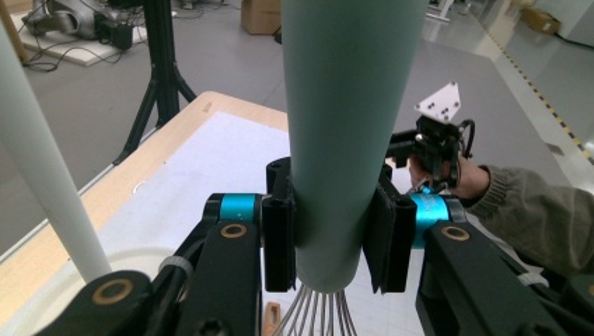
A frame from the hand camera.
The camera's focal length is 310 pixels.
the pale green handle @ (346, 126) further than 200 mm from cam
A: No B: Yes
A
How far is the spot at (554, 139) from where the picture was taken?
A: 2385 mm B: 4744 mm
A
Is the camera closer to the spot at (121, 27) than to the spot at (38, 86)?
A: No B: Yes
A
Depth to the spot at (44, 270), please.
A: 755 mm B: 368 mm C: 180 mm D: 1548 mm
B
